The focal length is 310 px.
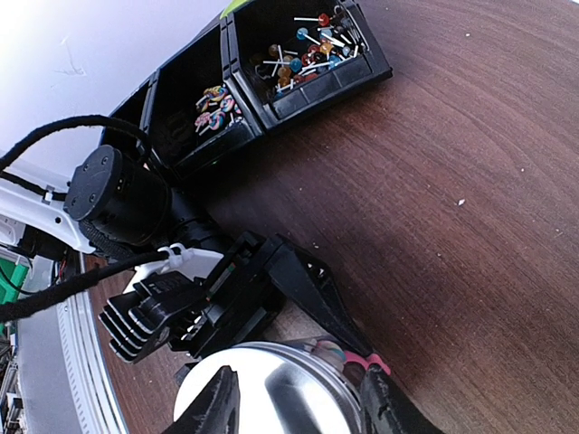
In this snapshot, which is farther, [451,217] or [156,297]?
[451,217]

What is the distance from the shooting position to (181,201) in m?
0.24

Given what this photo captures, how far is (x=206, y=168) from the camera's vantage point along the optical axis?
0.946ft

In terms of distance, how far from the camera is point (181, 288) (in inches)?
5.46

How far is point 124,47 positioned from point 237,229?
1.704ft

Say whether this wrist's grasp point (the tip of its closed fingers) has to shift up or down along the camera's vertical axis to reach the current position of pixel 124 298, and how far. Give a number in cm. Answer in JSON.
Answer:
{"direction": "up", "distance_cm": 1.9}

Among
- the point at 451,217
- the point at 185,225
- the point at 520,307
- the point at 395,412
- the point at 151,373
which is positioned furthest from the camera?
the point at 151,373

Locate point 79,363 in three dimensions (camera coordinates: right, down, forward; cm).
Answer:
(-32.9, 22.8, 35.1)

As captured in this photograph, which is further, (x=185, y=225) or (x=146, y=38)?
(x=146, y=38)

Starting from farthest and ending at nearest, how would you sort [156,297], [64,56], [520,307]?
[64,56] → [520,307] → [156,297]

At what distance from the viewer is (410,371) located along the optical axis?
0.17m

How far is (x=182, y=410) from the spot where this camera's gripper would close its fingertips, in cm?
6.0

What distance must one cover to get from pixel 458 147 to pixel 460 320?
124mm

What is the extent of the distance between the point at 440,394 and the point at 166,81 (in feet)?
1.41

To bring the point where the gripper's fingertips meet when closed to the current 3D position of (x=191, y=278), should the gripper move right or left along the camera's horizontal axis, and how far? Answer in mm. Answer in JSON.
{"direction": "left", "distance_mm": 59}

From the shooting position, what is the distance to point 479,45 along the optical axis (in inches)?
8.67

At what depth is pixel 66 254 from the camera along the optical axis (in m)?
0.46

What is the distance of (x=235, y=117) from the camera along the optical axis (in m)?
0.33

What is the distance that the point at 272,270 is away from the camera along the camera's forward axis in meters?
0.17

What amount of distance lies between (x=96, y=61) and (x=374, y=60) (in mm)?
576

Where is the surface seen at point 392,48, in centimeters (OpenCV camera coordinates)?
(10.0, -16.9, 26.9)

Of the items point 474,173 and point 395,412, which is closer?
point 395,412

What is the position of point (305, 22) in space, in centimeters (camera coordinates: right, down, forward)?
(1.4, -23.8, 32.8)

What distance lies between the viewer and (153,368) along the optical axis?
277 millimetres

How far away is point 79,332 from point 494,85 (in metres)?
0.61

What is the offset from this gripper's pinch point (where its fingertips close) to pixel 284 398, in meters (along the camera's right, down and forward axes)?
(-0.005, 0.009, 0.001)

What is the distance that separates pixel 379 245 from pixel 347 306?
0.05 metres
